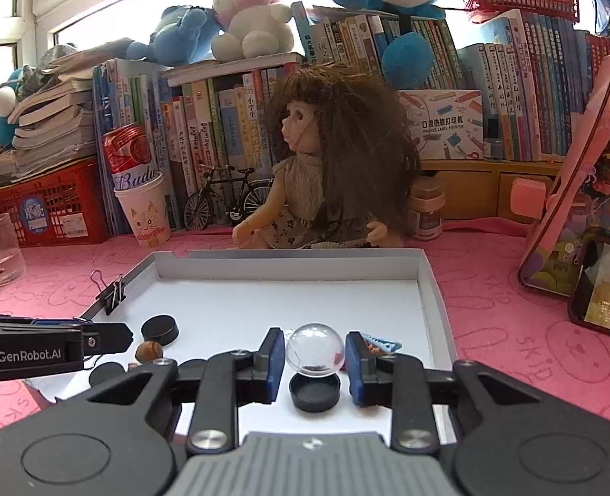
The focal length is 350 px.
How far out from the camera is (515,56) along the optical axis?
381 millimetres

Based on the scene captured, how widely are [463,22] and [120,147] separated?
1.899 feet

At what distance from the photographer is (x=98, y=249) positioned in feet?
1.720

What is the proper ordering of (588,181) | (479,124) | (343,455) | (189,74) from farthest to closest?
(189,74) → (479,124) → (588,181) → (343,455)

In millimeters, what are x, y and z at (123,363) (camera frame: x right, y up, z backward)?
(-154, -97, -262)

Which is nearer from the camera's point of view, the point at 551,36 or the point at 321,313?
the point at 321,313

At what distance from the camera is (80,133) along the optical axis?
474 millimetres

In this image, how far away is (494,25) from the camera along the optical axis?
1.286 ft

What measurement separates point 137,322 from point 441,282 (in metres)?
0.307

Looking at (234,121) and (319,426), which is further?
(234,121)

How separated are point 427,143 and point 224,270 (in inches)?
12.16

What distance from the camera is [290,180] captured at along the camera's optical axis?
42.3 cm

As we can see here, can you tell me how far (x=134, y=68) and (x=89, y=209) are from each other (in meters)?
0.250

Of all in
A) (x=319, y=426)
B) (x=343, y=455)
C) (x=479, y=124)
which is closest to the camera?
(x=343, y=455)

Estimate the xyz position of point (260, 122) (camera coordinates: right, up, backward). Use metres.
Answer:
(-0.067, 0.187, -0.502)

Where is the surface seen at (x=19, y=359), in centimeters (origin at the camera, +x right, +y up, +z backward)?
(-11.2, -4.3, -10.0)

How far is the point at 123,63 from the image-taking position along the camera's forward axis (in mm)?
461

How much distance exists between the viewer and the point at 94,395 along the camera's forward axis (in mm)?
68

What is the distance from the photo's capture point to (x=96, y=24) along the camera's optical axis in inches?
24.72

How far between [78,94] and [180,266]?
368 millimetres

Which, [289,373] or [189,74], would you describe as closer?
[289,373]

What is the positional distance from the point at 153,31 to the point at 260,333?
558 millimetres

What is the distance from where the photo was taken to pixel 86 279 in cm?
42.0
